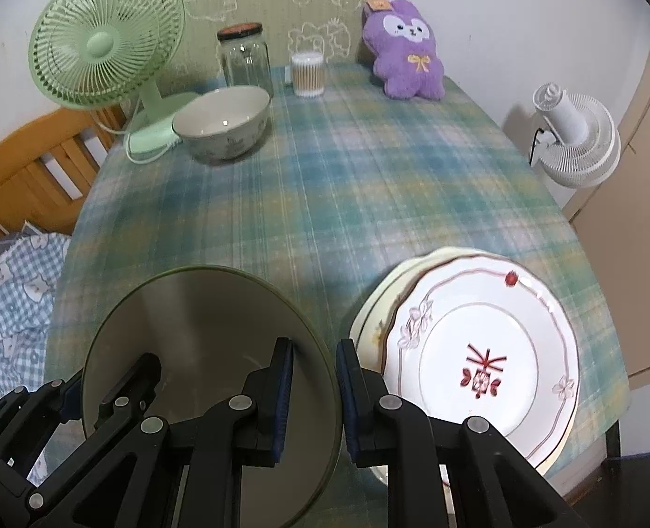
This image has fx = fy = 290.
> the camera and the table located at <361, 198> more than 13 cm apart? Yes or no?
yes
> Identify whichever of pixel <523, 121> and pixel <304, 256> lies farther from the camera.
pixel <523, 121>
> At what distance from the camera does pixel <230, 190> appear?
31.6 cm
> Which is the more faraway one, pixel <276, 133> or pixel <349, 470>?
pixel <276, 133>
> Estimate the true distance between the table located at <361, 198> and pixel <230, 190>.
15.0 cm
> If you measured from the camera, how much farther would pixel <405, 215> be than pixel <371, 398>?
21.5 cm
